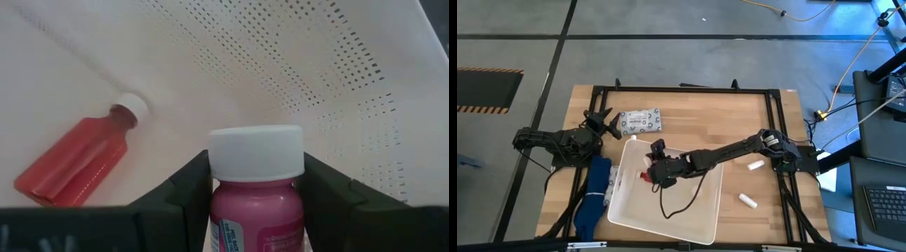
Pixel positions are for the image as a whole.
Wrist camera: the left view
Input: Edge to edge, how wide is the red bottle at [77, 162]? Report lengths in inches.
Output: 1.9
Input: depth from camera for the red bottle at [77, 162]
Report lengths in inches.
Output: 7.1
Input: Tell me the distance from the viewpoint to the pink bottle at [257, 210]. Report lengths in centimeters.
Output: 7.5
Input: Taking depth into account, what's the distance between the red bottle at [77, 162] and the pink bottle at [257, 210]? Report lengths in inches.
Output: 6.5
